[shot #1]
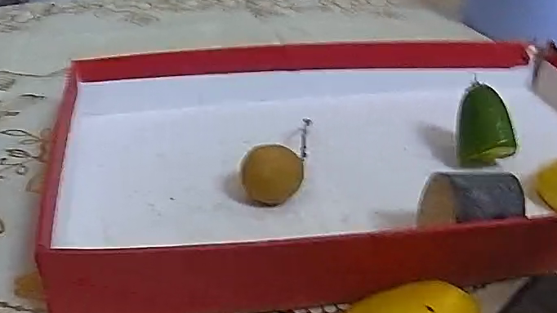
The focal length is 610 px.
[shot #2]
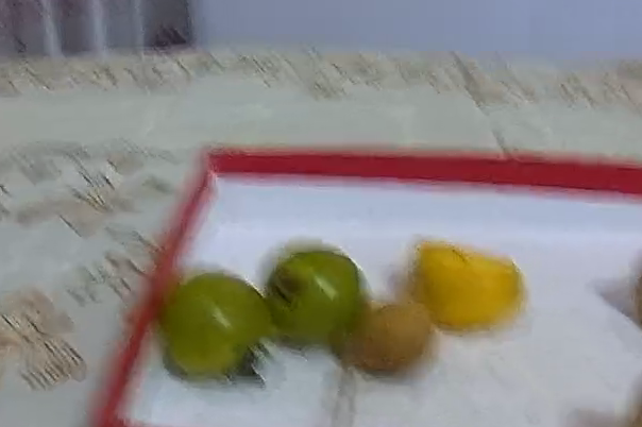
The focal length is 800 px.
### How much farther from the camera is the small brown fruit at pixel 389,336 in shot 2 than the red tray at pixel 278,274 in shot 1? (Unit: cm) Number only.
4.5

